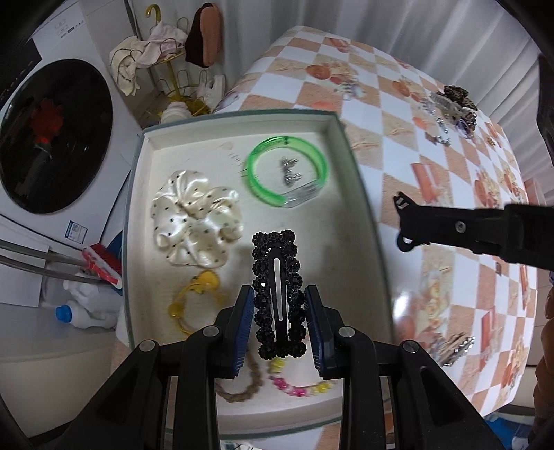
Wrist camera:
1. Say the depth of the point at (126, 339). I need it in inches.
6.2 inches.
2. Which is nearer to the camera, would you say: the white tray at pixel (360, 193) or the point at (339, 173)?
The white tray at pixel (360, 193).
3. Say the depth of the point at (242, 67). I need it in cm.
65.6 centimeters.
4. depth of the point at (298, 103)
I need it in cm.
24.5 centimeters.
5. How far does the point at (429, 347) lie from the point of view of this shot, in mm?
174 millimeters.
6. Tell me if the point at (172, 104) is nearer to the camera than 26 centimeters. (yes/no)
No.
